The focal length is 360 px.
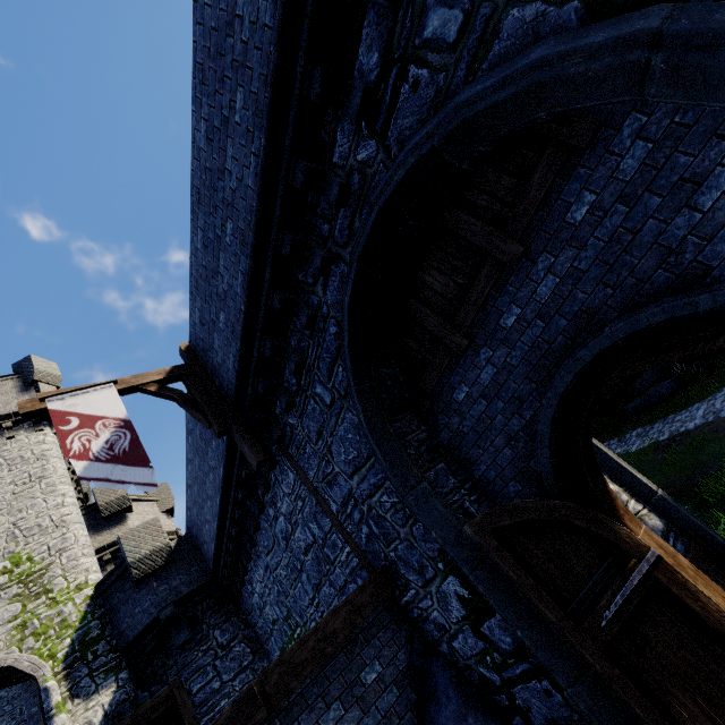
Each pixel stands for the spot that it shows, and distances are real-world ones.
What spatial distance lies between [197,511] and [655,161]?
47.7 ft

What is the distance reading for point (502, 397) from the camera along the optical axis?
4910mm

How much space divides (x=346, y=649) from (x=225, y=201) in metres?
7.42

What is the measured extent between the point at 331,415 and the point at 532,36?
17.1ft

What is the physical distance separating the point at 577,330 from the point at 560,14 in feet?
9.12

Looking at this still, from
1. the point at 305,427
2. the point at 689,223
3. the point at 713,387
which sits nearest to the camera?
the point at 689,223

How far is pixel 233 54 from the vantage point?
5.01 metres

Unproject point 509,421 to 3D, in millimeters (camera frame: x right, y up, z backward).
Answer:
(1993, -808, -4926)

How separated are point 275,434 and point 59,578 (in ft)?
41.5

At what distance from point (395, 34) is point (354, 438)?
16.9 feet

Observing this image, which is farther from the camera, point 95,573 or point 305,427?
point 95,573

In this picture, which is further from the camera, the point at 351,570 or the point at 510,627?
the point at 351,570

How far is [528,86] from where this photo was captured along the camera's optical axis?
281 cm

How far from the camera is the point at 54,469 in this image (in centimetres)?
1611

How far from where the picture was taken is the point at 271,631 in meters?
11.5

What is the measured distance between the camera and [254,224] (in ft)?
18.2

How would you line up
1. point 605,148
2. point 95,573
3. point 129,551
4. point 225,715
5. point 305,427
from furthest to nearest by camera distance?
point 95,573, point 129,551, point 305,427, point 225,715, point 605,148

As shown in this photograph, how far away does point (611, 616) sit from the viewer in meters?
3.63

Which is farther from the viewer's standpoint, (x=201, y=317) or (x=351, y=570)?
(x=201, y=317)

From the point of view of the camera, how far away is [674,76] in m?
2.28

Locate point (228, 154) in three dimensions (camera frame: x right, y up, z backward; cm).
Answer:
(-212, 329, -574)

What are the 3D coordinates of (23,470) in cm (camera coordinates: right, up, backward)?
(-1462, -466, -1562)

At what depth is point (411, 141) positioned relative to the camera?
373 cm
